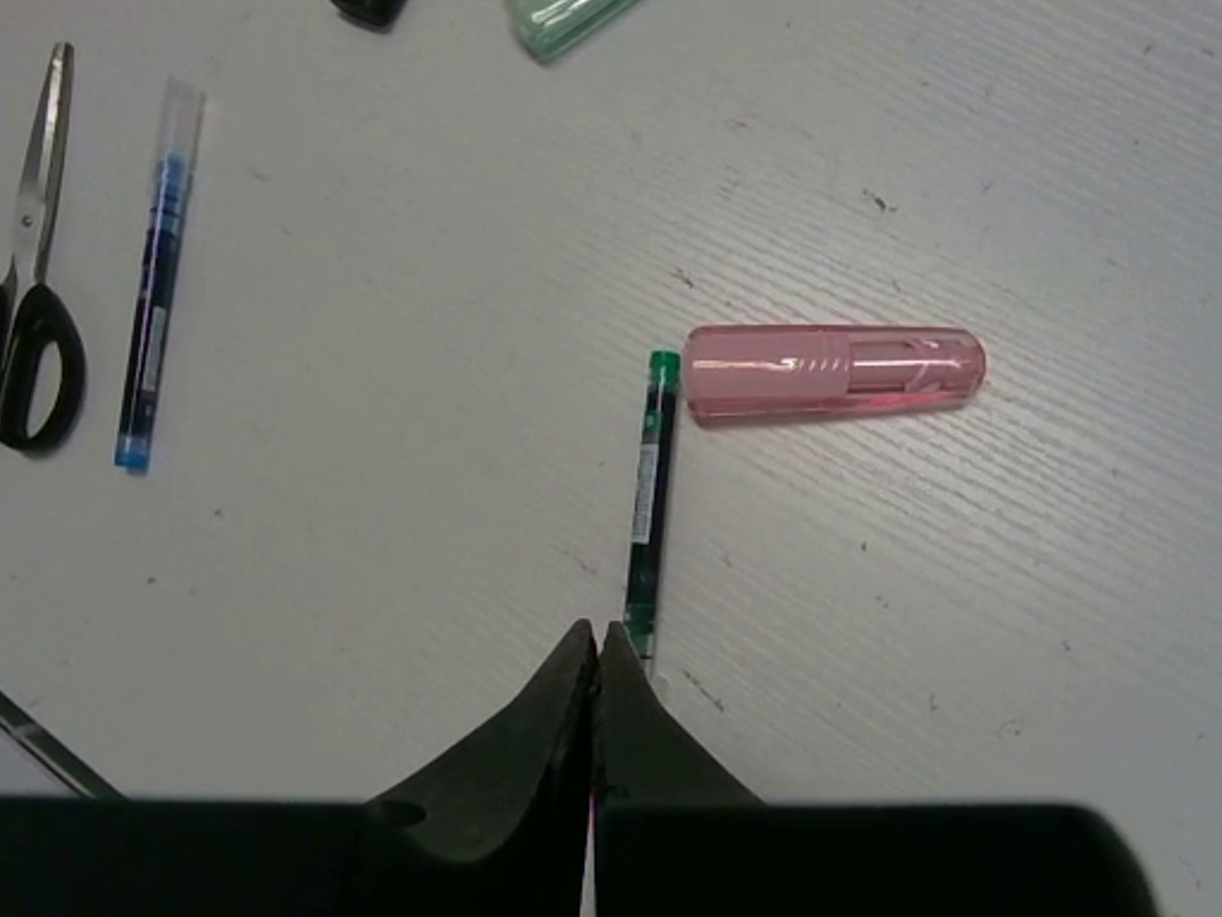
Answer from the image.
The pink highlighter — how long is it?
8.5 cm.
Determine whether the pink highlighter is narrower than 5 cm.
Yes.
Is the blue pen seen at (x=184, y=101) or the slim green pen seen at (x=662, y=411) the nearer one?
The slim green pen.
